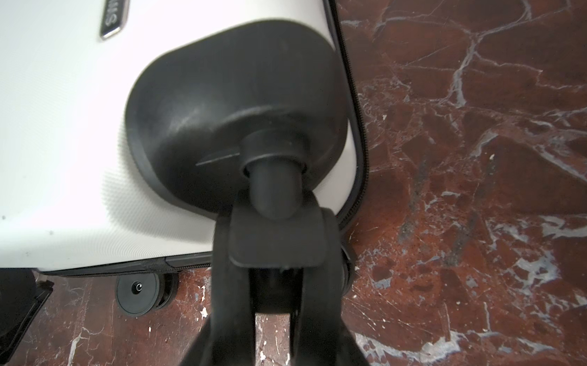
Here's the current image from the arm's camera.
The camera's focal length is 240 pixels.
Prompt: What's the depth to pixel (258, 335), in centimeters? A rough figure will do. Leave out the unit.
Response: 25

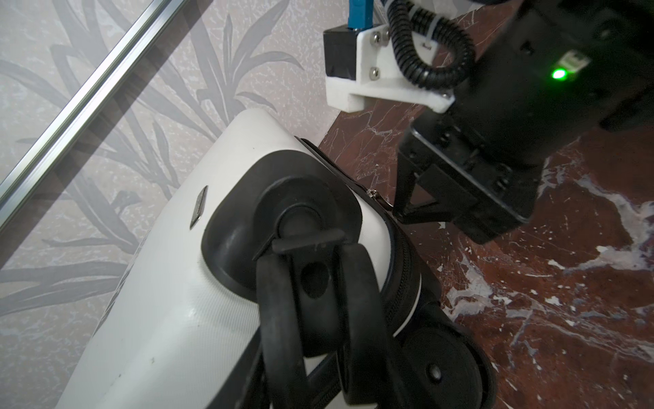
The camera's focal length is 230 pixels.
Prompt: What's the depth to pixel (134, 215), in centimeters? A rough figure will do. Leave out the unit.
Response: 47

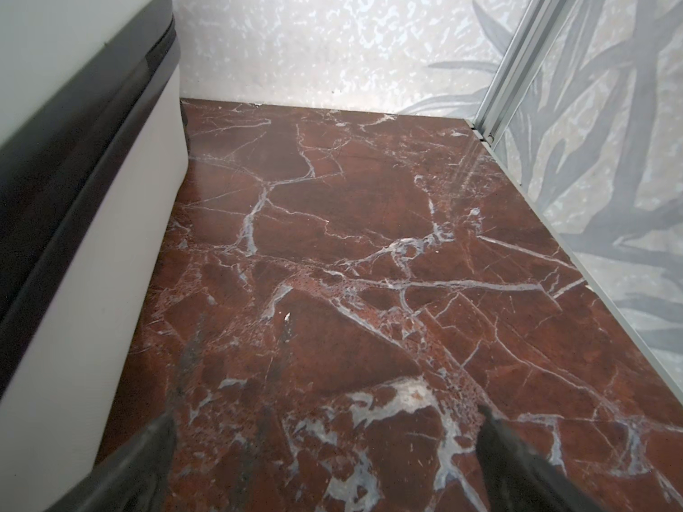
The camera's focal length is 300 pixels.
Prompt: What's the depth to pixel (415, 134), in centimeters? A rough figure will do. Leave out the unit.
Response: 38

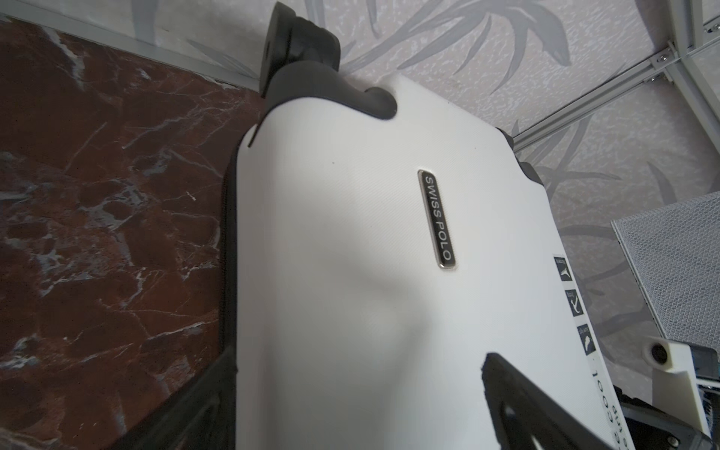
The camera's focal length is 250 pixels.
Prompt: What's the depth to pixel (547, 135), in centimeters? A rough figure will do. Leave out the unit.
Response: 67

